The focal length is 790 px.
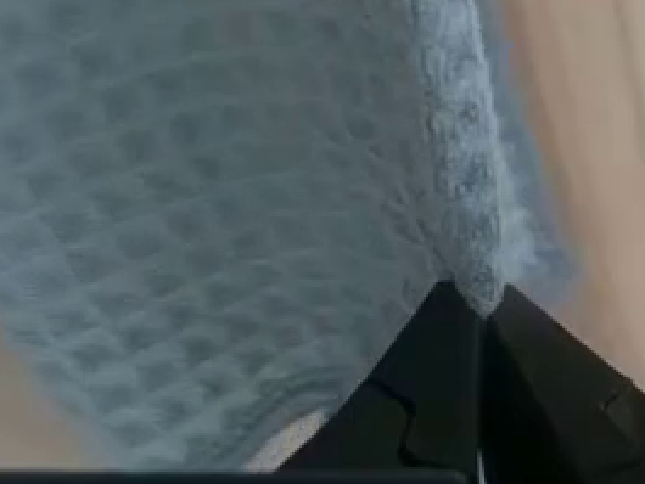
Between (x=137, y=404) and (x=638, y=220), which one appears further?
(x=638, y=220)

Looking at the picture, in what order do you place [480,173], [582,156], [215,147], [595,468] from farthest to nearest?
[582,156], [215,147], [480,173], [595,468]

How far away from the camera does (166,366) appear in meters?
0.140

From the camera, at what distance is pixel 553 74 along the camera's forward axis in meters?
0.157

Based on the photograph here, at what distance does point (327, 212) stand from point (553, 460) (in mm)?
66

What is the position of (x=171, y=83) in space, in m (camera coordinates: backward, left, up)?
(-0.127, 0.024, 0.025)

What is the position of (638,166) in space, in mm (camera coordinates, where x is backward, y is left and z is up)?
(-170, -70, 17)

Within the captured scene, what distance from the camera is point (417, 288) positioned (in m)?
0.118

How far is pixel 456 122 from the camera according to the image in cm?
10.3

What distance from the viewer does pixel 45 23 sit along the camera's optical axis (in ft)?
0.401

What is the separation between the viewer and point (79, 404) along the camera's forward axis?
0.462 ft

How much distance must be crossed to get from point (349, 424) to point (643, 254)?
5.13 inches

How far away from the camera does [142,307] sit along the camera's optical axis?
13.7cm

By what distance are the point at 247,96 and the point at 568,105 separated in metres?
0.072

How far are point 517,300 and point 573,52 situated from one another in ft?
0.260

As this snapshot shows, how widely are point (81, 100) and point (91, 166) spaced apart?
0.034 ft

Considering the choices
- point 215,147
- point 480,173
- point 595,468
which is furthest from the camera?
point 215,147

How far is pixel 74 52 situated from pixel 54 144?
15 millimetres

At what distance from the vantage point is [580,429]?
6.6 centimetres

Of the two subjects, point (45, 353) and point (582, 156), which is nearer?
point (45, 353)

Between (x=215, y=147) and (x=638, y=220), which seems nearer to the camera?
(x=215, y=147)

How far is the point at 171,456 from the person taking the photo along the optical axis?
5.71 inches

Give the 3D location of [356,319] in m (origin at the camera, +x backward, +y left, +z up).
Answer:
(-0.132, -0.006, -0.013)
